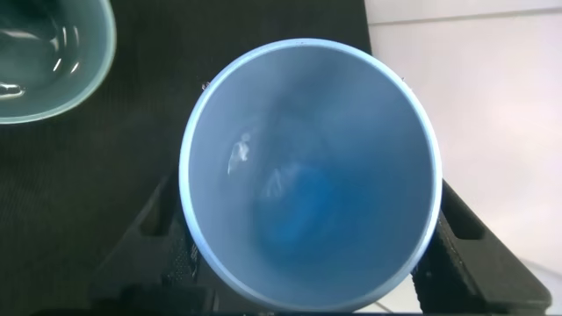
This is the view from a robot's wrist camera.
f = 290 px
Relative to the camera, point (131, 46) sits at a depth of 8 inches.
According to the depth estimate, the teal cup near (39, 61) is 7 inches from the camera.
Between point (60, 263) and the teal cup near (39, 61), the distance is 6 inches.
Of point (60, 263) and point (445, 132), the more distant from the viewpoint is point (445, 132).
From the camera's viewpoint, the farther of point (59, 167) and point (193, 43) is point (193, 43).
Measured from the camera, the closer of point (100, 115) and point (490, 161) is point (100, 115).
